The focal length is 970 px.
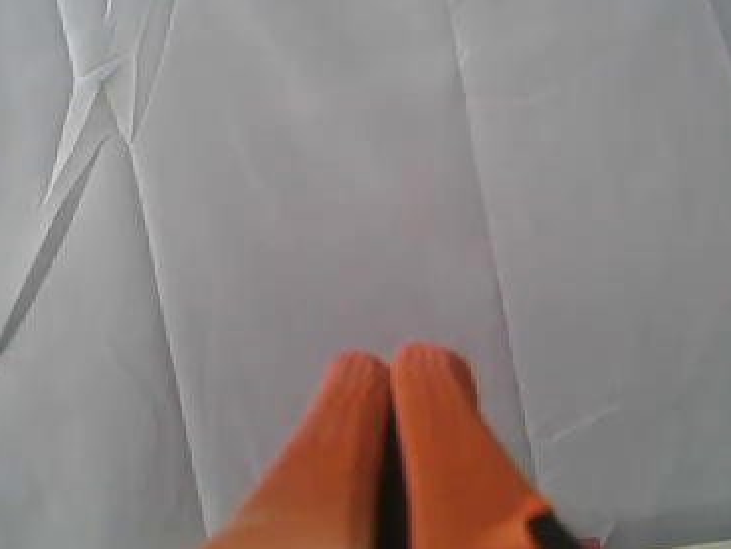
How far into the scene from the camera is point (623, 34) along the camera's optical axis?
63.8cm

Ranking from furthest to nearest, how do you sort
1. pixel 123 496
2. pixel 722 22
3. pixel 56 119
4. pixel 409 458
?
pixel 123 496
pixel 56 119
pixel 722 22
pixel 409 458

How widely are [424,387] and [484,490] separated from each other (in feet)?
0.07

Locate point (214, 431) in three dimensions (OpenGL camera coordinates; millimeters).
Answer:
(-108, -111, -729)

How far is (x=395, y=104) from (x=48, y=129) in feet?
0.80

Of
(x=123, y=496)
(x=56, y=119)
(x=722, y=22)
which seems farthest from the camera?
(x=123, y=496)

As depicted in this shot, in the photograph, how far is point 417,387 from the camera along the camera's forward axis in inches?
4.13

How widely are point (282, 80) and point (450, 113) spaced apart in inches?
4.67

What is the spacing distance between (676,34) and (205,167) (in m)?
0.34

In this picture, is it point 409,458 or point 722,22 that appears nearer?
point 409,458

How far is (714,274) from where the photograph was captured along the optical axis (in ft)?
2.21

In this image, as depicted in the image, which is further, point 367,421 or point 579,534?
point 579,534

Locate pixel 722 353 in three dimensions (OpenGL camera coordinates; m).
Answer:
(0.249, -0.055, -0.689)

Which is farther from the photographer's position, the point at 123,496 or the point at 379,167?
the point at 123,496

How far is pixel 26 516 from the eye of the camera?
2.488 feet

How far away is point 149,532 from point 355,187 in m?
0.30

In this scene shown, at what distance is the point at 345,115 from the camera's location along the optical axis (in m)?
0.67

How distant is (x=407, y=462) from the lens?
93 mm

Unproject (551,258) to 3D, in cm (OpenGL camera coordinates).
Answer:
(13.0, 1.1, -67.9)

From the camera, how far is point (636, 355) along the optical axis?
693mm

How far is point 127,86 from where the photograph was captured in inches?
26.66

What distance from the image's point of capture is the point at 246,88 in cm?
66.9

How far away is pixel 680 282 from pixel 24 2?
493 mm
